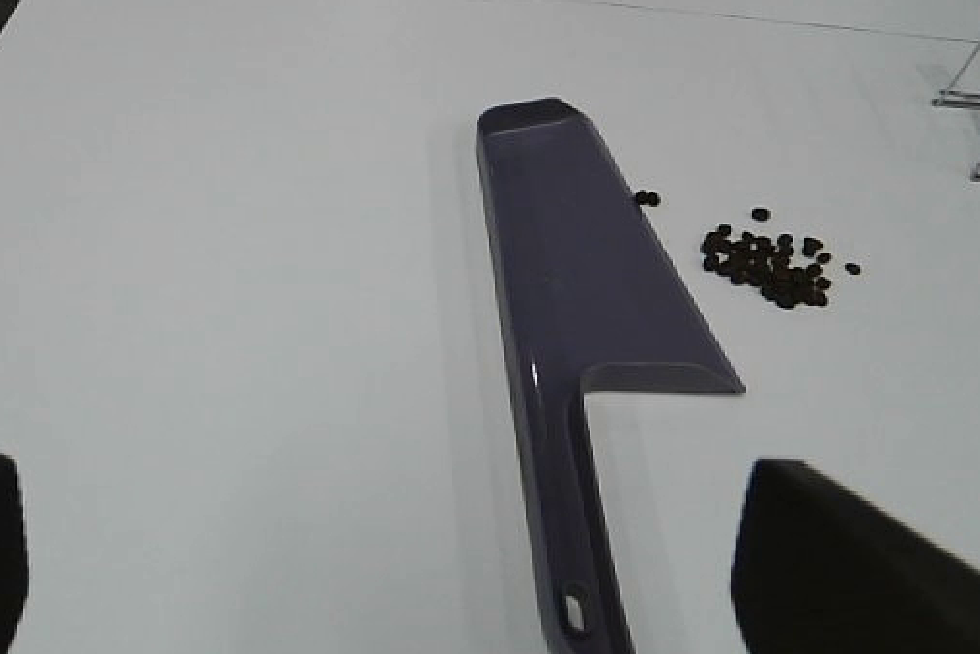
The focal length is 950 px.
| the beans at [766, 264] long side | 6.3 cm. |
